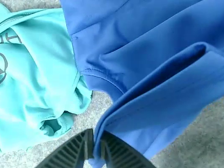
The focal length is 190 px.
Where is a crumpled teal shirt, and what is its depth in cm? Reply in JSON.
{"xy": [26, 92], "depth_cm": 22.9}
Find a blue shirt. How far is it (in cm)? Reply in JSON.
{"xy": [153, 63], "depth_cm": 20.2}
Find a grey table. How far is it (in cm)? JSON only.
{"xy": [208, 139], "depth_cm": 22.9}
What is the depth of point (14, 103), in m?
0.233
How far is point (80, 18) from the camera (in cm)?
21.1
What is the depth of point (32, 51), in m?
0.209
